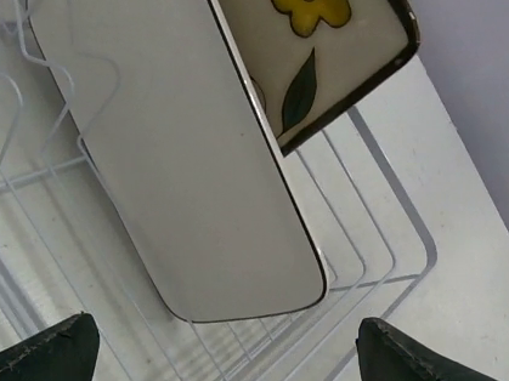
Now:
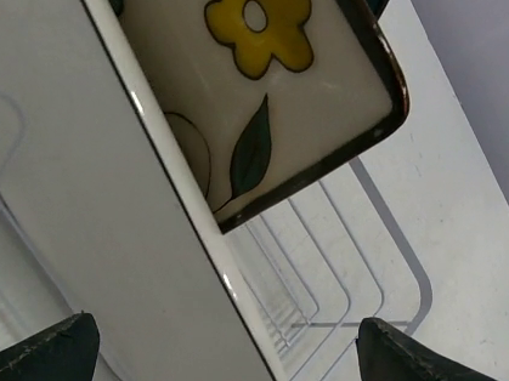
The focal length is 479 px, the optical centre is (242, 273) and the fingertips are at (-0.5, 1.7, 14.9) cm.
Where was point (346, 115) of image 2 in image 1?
[374, 53]
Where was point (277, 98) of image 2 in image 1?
[322, 49]
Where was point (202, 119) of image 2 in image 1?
[261, 75]
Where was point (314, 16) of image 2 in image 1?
out of view
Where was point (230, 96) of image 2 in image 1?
[285, 53]
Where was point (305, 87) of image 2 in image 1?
[343, 38]
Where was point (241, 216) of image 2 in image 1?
[288, 147]
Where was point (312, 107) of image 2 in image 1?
[349, 51]
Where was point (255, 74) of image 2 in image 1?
[306, 33]
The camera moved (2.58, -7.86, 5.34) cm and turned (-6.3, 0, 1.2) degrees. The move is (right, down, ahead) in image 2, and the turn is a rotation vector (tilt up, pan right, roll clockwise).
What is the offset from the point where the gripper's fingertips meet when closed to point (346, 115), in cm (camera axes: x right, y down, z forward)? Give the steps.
Same point in image 1: (374, 53)
Lens distortion: small
Without the rotation = (374, 53) rotated by (6.3, 0, -1.2) degrees = (376, -17)
Shift in y = -17 - 115 = -132 px
Pixels from centre = -17 - 273 = -290 px
Depth = (focal length * move down - pixels from centre * move ahead) / shift = (479 * (-7.86) - (-290) * 5.34) / (-132) = (-3764.94 - (-1548.6)) / (-132) = -2216.34 / (-132) = 16.8 cm
Right of the camera = (x - centre x) * depth / focal length = (346 - 242) * 16.8 / 479 = 3.6 cm
Down from the camera = (y - centre y) * depth / focal length = (115 - 273) * 16.8 / 479 = -5.5 cm
Offset = (right, down, depth) - fingertips = (3.6, -5.5, 16.8) - (-0.5, 1.7, 14.9) = (4.1, -7.2, 1.9) cm
Between the fingers? no
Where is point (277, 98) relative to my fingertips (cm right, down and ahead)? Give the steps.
Same point in image 1: (322, 49)
Lens distortion: small
Without the rotation = (322, 49) rotated by (6.3, 0, -1.2) degrees = (321, -21)
Shift in y = -21 - 98 = -119 px
Pixels from centre = -21 - 273 = -294 px
Depth = (focal length * move down - pixels from centre * move ahead) / shift = (479 * (-7.86) - (-294) * 5.34) / (-119) = (-3764.94 - (-1569.96)) / (-119) = -2194.98 / (-119) = 18.4 cm
Right of the camera = (x - centre x) * depth / focal length = (277 - 242) * 18.4 / 479 = 1.3 cm
Down from the camera = (y - centre y) * depth / focal length = (98 - 273) * 18.4 / 479 = -6.7 cm
Offset = (right, down, depth) - fingertips = (1.3, -6.7, 18.4) - (-0.5, 1.7, 14.9) = (1.8, -8.4, 3.5) cm
Between the fingers? no
